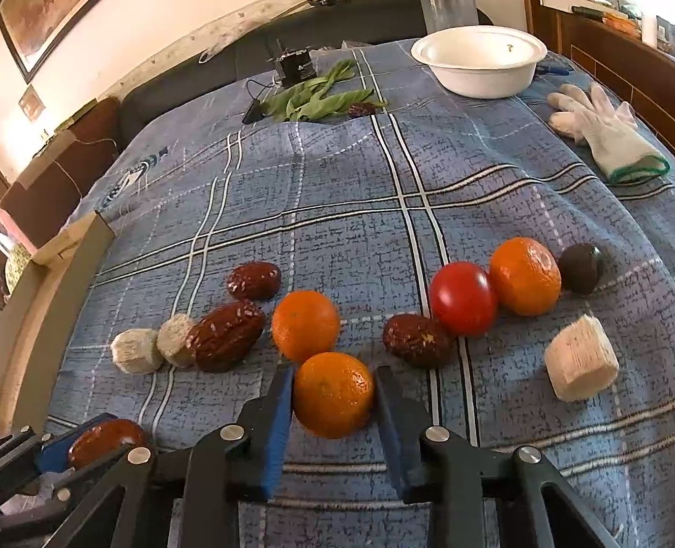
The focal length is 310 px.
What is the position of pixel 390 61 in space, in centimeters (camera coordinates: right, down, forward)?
(8.3, -33.2, 40.0)

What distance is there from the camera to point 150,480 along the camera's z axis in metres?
0.052

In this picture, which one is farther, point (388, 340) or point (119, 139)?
point (119, 139)

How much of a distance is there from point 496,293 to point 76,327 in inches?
12.93

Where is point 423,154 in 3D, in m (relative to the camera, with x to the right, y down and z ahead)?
(0.060, -0.084, 0.201)

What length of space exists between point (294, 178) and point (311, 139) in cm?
4.5

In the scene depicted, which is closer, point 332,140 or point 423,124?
point 423,124

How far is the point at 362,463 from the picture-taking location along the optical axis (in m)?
0.106

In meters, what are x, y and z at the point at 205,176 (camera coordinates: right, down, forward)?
(-0.135, -0.101, 0.290)

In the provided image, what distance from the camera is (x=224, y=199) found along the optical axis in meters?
0.252

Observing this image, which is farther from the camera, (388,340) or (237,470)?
(388,340)

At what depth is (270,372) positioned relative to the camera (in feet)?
0.468

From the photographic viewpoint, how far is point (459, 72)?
0.236 m

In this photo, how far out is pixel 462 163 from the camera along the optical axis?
18.3 centimetres

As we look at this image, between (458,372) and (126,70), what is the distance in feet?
6.994

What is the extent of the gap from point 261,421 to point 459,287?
88 millimetres

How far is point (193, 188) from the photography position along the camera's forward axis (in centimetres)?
28.3

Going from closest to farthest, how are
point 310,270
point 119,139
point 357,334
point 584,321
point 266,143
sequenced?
point 584,321
point 357,334
point 310,270
point 266,143
point 119,139

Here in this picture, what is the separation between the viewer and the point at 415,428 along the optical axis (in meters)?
0.079

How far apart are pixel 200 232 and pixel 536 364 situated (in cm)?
24.2

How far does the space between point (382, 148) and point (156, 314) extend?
20.4cm

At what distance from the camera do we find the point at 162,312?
19.1 centimetres

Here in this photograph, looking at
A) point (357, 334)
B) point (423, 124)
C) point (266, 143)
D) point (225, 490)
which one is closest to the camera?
point (225, 490)
